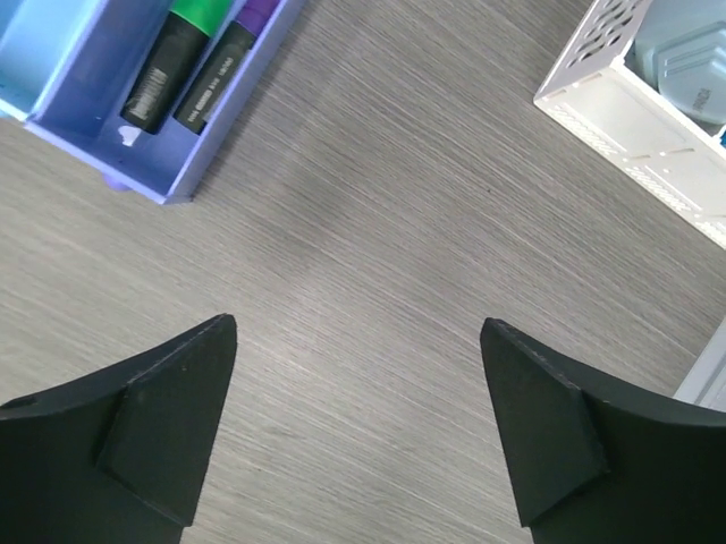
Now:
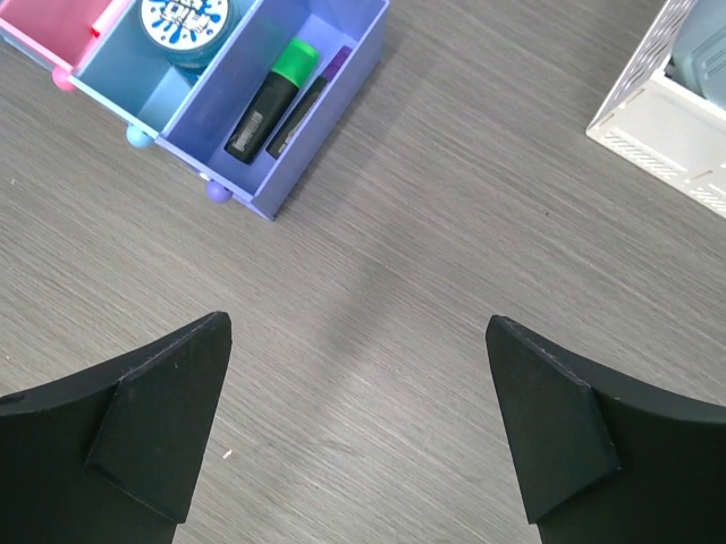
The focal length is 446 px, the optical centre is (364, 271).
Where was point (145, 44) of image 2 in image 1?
out of view
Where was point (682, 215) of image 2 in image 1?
[615, 191]
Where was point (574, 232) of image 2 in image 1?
[514, 210]
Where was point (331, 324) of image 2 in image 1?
[265, 313]
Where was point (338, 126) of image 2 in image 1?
[261, 85]
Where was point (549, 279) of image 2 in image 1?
[487, 258]
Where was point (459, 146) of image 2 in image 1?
[401, 113]
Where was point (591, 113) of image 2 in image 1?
[540, 79]
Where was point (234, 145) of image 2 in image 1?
[132, 112]
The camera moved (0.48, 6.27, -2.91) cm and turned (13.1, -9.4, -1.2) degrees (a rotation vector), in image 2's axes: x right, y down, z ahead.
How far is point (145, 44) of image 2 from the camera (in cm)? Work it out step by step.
In image 1: out of view, so can't triangulate
Depth ≈ 32.8 cm
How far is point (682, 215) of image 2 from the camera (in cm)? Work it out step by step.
In image 1: (615, 191)
Lens distortion: small
Corrected for the turn = (615, 191) rotated by (-13.1, 9.4, 1.2) degrees = (718, 297)
Shift in y = 297 - 215 = 82 px
Pixels from centre = 297 - 271 = 26 px
Depth = (focal length · move down - pixels from centre · move ahead) / shift = (446 · 6.27 - 26 · (-2.91)) / 82 = (2796.42 - (-75.66)) / 82 = 2872.08 / 82 = 35.0 cm
